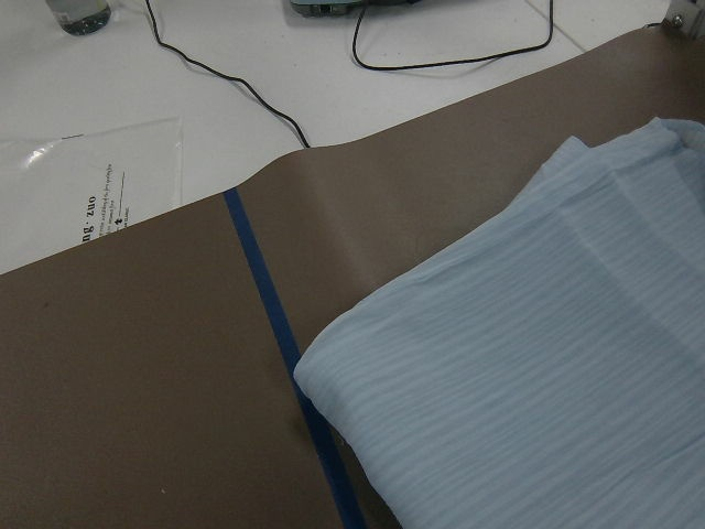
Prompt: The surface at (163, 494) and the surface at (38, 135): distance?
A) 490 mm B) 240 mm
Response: A

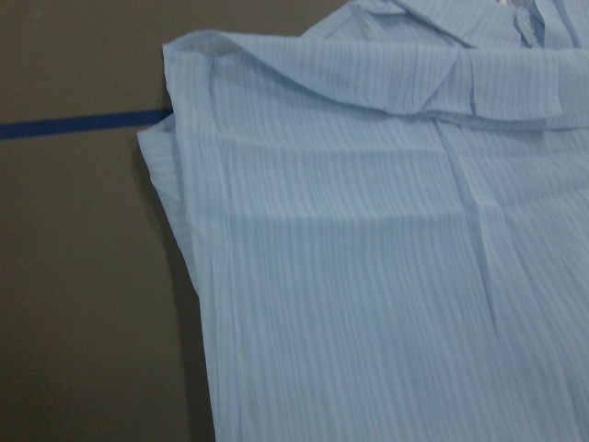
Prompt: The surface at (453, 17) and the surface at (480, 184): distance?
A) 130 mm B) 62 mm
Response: A

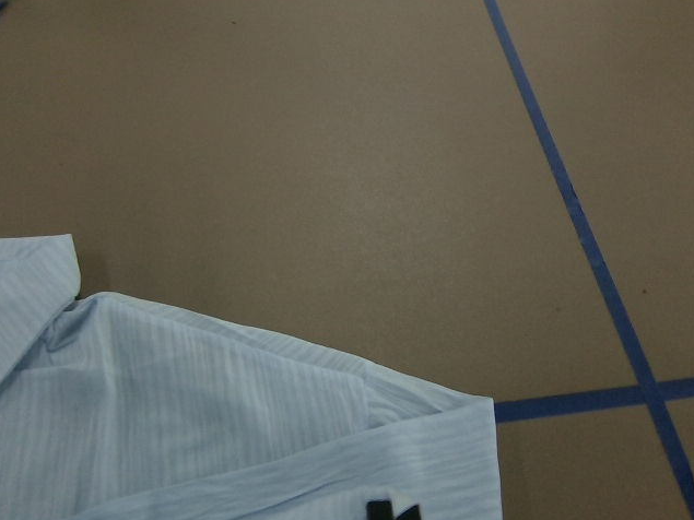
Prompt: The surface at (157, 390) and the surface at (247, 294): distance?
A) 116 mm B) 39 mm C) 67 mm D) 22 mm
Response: C

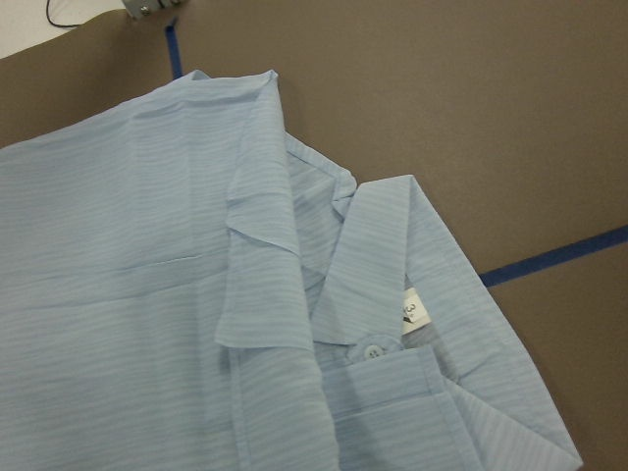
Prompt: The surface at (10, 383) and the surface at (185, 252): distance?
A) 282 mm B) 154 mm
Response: B

